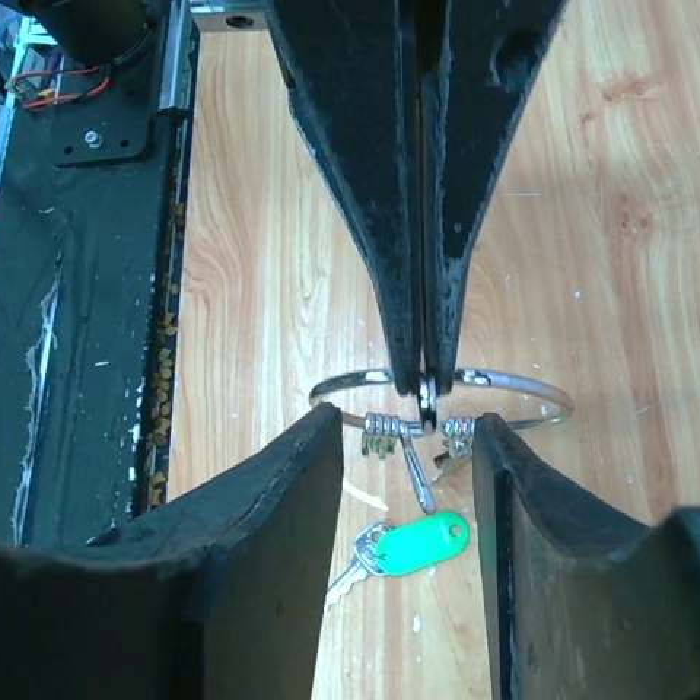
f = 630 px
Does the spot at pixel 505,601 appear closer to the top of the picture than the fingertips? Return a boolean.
False
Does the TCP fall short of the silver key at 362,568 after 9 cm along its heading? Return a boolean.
False
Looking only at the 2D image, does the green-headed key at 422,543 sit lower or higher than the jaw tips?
Lower
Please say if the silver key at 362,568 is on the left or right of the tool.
left
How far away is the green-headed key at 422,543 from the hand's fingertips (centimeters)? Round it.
19
